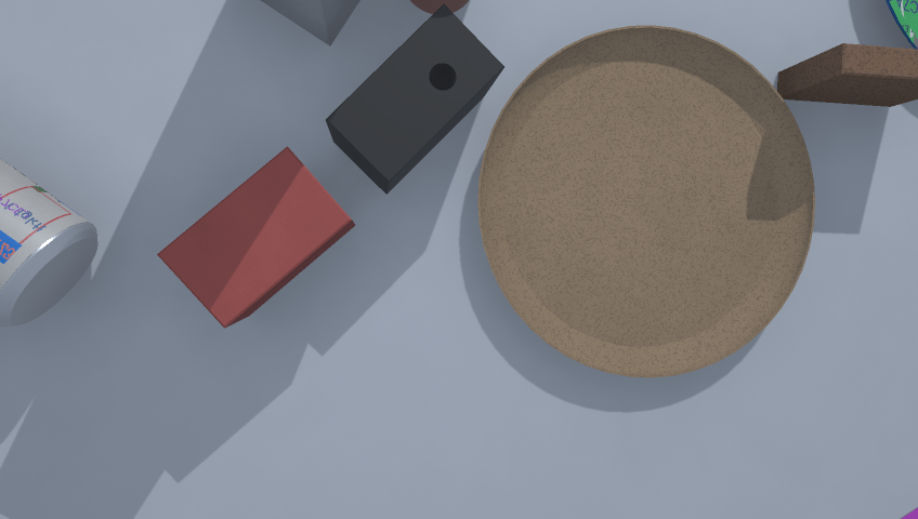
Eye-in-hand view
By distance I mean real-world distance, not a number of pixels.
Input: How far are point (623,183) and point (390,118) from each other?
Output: 5 in
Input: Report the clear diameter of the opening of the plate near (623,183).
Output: 7 in
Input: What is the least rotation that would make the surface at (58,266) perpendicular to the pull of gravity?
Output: 90°
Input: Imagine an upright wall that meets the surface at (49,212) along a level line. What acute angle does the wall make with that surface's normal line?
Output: 64°
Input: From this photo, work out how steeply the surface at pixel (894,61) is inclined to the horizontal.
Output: 0°
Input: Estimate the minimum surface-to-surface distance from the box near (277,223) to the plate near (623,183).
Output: 2 in
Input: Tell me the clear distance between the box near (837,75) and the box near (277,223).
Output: 9 in
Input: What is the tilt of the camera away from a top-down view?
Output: 7°
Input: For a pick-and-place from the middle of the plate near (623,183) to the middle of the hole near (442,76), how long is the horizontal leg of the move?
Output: 4 in
